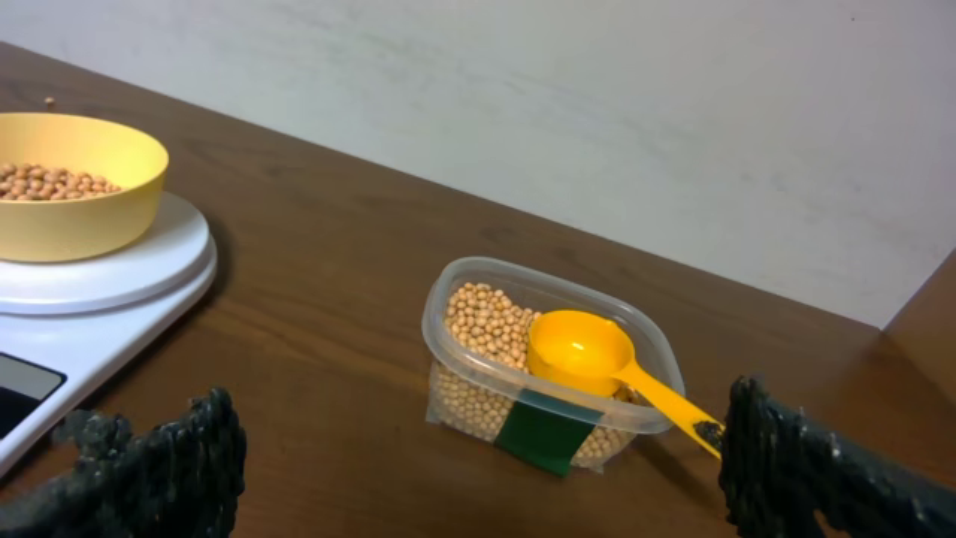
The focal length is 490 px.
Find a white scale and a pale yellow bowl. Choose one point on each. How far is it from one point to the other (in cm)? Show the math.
White scale: pixel (87, 308), depth ~ 26.3 cm
Pale yellow bowl: pixel (61, 230), depth ~ 24.7 cm
Offset in the image plane ~ 4.1 cm
Depth offset = 26.3 - 24.7 = 1.6 cm
Total distance = sqrt(offset in the image plane**2 + depth offset**2) = sqrt(4.1**2 + 1.6**2) = 4.4 cm
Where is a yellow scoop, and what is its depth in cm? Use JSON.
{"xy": [583, 357], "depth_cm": 30.5}
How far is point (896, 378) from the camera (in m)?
0.537
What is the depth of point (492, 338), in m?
0.299
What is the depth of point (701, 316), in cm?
52.9
